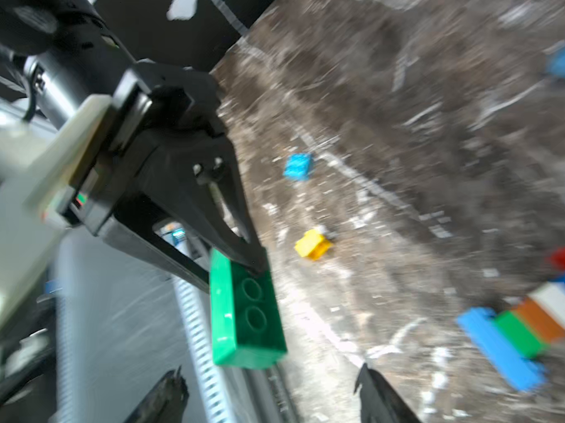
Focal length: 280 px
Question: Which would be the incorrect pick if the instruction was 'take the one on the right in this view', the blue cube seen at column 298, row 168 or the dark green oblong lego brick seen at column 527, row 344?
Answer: the blue cube

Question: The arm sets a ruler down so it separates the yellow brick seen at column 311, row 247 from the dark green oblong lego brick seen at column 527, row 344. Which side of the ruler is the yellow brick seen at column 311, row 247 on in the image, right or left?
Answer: left

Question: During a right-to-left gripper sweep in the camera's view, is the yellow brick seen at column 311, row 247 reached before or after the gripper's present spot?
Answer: before

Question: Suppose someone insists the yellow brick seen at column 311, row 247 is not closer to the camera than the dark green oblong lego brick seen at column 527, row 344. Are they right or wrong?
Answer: right

